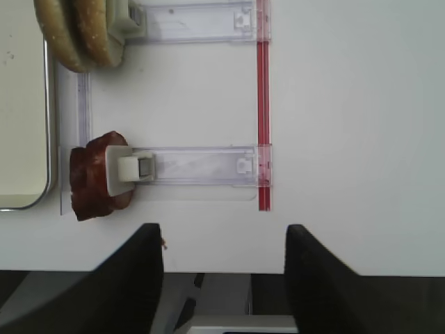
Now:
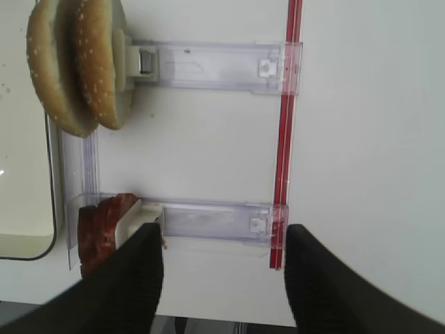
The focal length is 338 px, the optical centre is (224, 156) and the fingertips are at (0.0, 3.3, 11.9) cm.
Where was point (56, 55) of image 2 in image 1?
out of view
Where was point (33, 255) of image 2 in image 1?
[26, 204]
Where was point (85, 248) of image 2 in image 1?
[76, 176]
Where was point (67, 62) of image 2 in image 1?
out of view
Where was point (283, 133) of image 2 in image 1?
[261, 77]
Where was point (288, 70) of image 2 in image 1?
[261, 19]
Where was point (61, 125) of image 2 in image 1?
[57, 48]
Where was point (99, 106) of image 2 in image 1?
[92, 28]
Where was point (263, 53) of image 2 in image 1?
[238, 7]
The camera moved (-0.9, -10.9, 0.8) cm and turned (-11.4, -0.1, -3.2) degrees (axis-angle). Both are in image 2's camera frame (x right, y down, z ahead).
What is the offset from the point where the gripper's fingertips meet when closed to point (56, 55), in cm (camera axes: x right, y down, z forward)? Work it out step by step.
Same point in image 1: out of view, so can't triangulate
Estimated depth ~ 18.7 cm
Right of the camera = (x - centre x) * depth / focal length = (56 - 224) * 18.7 / 338 = -9.3 cm
Down from the camera = (y - centre y) * depth / focal length = (55 - 156) * 18.7 / 338 = -5.6 cm
Offset = (right, down, depth) - fingertips = (-9.3, -5.6, 18.7) - (0.0, 3.3, 11.9) = (-9.3, -8.9, 6.8) cm
Between the fingers? no
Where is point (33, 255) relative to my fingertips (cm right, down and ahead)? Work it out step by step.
Same point in image 1: (26, 204)
Lens distortion: small
With the camera's turn undone = (26, 204) rotated by (11.4, 0.1, 3.2) degrees = (27, 125)
Disparity in y = 125 - 255 = -130 px
Pixels from centre = 125 - 156 = -31 px
Depth = (focal length * move down - pixels from centre * move ahead) / disparity = (338 * (-10.9) - (-31) * 0.8) / (-130) = (-3684.2 - (-24.8)) / (-130) = -3659.4 / (-130) = 28.1 cm
Right of the camera ~ -15.6 cm
Down from the camera ~ 8.1 cm
Offset = (right, down, depth) - fingertips = (-15.6, 8.1, 28.1) - (0.0, 3.3, 11.9) = (-15.6, 4.8, 16.2) cm
Between the fingers? no
